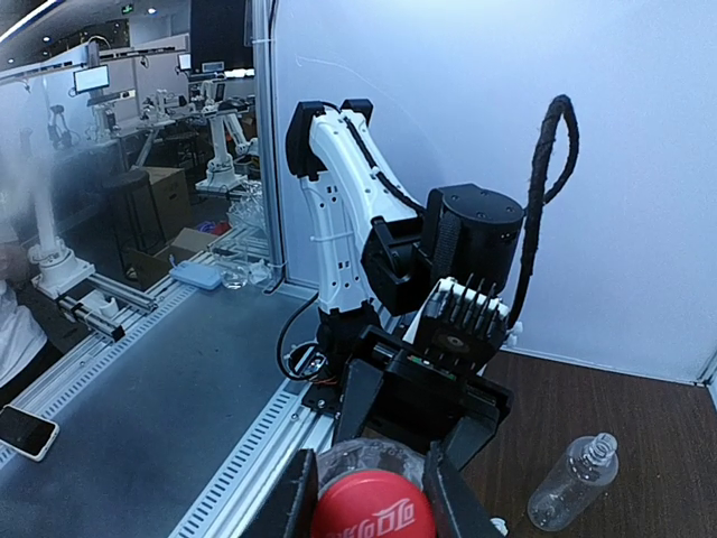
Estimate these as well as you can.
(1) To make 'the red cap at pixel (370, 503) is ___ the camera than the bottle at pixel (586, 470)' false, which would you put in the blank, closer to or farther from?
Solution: farther from
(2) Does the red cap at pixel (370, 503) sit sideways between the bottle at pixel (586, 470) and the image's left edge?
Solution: yes
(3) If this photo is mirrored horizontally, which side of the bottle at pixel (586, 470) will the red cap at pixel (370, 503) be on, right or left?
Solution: right
